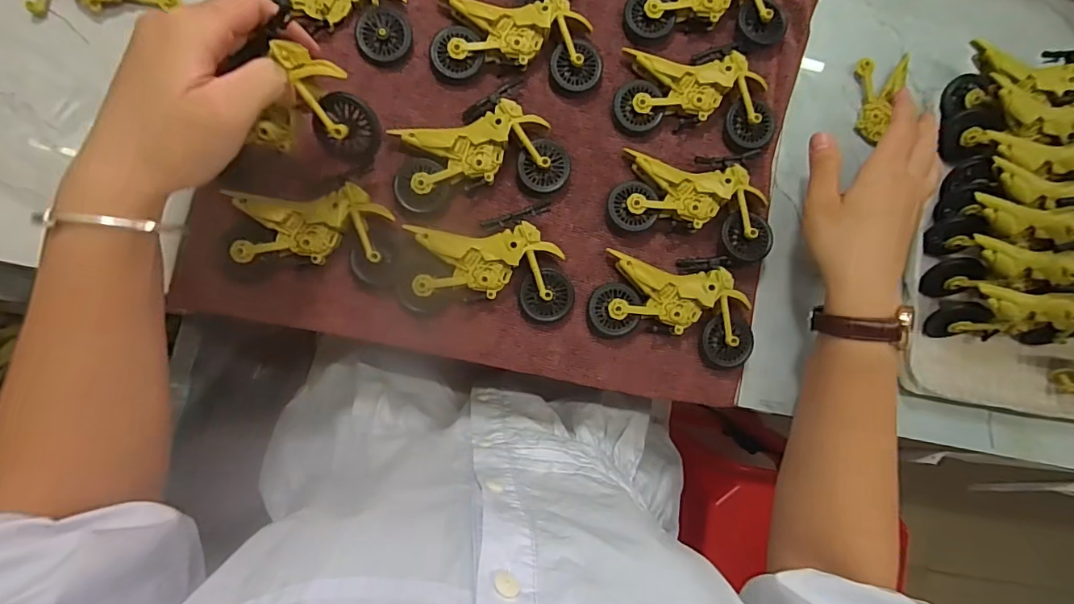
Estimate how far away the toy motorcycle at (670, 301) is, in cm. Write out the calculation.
Edges: (591, 295), (753, 341)
Physical size ≈ 11.8 cm
Size in pixels = sqrt((753 - 591)^2 + (341 - 295)^2) = 168 px
Focal length ≈ 490 px
Depth = focal length * physical size / size in pixels = 490 * 11.8 / 168 = 34.4 cm
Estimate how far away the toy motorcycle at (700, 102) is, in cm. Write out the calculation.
Edges: (613, 98), (775, 124)
Physical size ≈ 11.9 cm
Size in pixels = sqrt((775 - 613)^2 + (124 - 98)^2) = 164 px
Depth = focal length * physical size / size in pixels = 490 * 11.9 / 164 = 35.6 cm
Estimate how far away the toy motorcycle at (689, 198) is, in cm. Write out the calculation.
Edges: (609, 193), (773, 237)
Physical size ≈ 12.1 cm
Size in pixels = sqrt((773 - 609)^2 + (237 - 193)^2) = 170 px
Depth = focal length * physical size / size in pixels = 490 * 12.1 / 170 = 34.9 cm
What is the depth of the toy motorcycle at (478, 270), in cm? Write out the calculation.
Edges: (410, 288), (570, 284)
Physical size ≈ 10.9 cm
Size in pixels = sqrt((570 - 410)^2 + (288 - 284)^2) = 160 px
Depth = focal length * physical size / size in pixels = 490 * 10.9 / 160 = 33.4 cm
